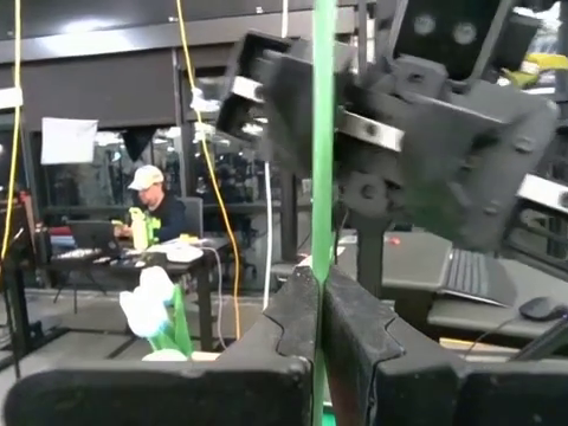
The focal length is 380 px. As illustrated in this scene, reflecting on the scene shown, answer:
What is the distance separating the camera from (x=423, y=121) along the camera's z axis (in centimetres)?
15.7

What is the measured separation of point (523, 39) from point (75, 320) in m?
3.63

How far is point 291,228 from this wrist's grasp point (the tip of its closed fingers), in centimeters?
99.3

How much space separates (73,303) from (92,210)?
2.885ft

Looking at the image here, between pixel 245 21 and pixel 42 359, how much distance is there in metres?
2.98

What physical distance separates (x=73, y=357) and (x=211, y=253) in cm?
127.1

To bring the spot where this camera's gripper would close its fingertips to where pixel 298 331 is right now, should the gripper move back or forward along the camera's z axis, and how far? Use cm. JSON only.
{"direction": "back", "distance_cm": 4.2}

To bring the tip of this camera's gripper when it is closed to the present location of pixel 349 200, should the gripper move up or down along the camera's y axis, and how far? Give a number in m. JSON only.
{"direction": "up", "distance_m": 0.026}

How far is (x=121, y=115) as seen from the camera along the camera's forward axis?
3382 mm

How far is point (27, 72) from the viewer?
3300 mm

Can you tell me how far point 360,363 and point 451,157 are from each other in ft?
0.38

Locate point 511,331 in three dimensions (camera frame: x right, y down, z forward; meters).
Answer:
(0.492, 0.257, 0.817)

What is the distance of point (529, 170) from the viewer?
142 mm

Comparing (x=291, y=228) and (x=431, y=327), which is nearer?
(x=431, y=327)

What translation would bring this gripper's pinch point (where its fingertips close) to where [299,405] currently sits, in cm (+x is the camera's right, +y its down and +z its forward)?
(-0.9, -0.2, -7.4)

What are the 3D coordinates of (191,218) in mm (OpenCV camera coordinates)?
(-740, 43, 3057)

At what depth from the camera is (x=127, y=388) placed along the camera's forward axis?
35 mm

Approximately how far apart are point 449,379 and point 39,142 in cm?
406.5

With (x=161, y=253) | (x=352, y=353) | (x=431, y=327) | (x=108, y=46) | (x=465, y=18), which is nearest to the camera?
(x=352, y=353)

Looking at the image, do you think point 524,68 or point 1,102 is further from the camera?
point 1,102

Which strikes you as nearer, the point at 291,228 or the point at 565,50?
the point at 291,228

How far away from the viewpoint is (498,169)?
14.9 cm

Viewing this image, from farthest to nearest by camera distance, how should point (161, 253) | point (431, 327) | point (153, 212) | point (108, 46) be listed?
point (108, 46)
point (153, 212)
point (161, 253)
point (431, 327)

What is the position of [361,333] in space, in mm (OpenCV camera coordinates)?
(14, 21, 68)

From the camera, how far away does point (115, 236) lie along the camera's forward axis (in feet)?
7.69

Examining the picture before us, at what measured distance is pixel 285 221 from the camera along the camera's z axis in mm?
1096

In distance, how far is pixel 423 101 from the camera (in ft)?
0.53
